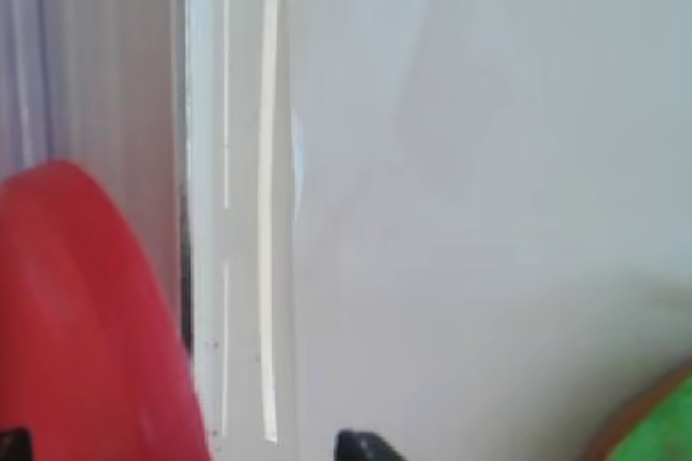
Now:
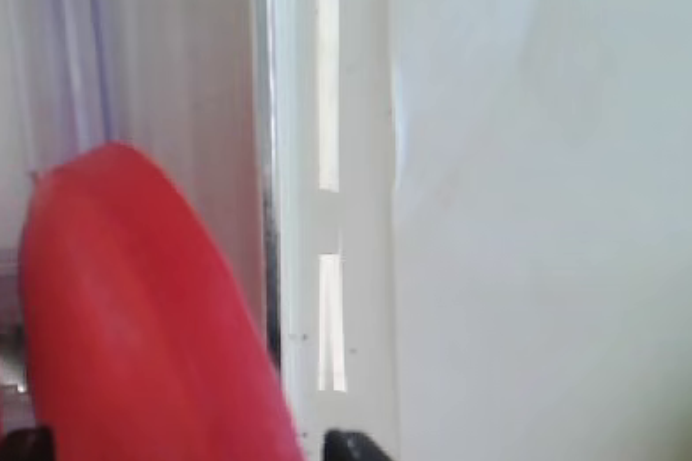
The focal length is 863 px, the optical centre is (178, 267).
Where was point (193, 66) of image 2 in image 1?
[124, 97]
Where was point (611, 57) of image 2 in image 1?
[473, 110]
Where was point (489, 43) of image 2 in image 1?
[374, 93]
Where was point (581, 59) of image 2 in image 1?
[449, 111]
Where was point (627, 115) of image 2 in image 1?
[487, 160]
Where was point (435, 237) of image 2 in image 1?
[327, 256]
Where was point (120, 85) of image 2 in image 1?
[61, 110]
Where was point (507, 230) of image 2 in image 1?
[388, 253]
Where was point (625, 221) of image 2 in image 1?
[486, 250]
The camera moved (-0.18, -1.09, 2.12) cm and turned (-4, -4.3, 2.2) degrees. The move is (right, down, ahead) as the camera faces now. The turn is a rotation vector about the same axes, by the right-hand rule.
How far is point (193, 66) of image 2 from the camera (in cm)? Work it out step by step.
In image 1: (124, 97)
Lens distortion: small
Without the rotation = (124, 97) rotated by (4, 4.3, -2.2) degrees = (181, 35)
Shift in y = 35 - 66 = -31 px
Pixels from centre = 35 - 267 = -232 px
Depth = (focal length * move down - pixels from centre * move ahead) / shift = (863 * (-1.09) - (-232) * 2.12) / (-31) = (-940.67 - (-491.84)) / (-31) = -448.83 / (-31) = 14.5 cm
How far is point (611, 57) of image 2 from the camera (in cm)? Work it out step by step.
In image 1: (473, 110)
Lens distortion: small
Without the rotation = (473, 110) rotated by (4, 4.3, -2.2) degrees = (545, 28)
Shift in x = 545 - 611 = -66 px
Pixels from centre = 545 - 178 = 367 px
Depth = (focal length * move right - pixels from centre * move ahead) / shift = (863 * (-0.18) - 367 * 2.12) / (-66) = (-155.34 - 778.04) / (-66) = -933.38 / (-66) = 14.1 cm
